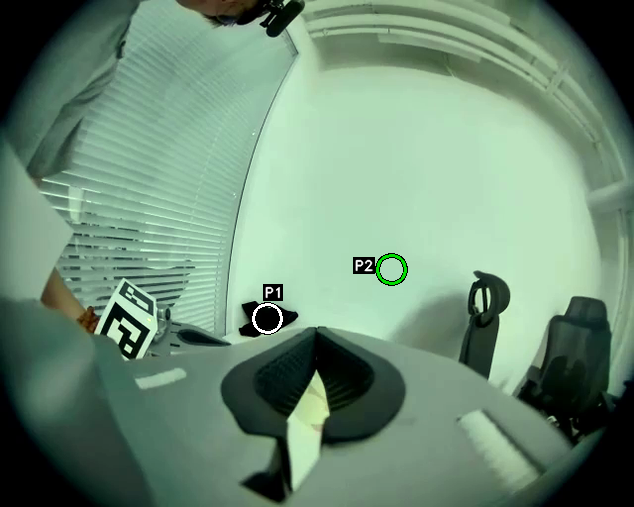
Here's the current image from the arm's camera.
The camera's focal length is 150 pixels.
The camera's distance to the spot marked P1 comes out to 64.0 cm.
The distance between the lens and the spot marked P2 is 61.1 cm.
